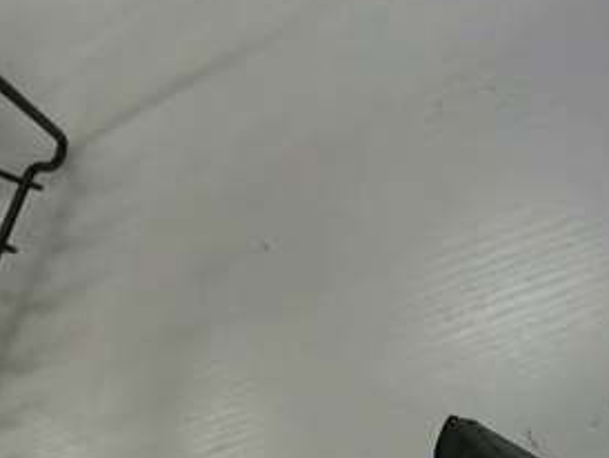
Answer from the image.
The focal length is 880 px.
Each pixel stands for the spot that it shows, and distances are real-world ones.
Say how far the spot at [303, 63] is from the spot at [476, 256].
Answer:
10.1 centimetres
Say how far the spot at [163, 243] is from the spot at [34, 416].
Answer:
8.7 centimetres
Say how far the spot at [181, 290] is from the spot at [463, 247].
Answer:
10.8 centimetres
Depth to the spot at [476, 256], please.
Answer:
32.8 centimetres
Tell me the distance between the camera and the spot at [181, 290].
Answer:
34.2 centimetres
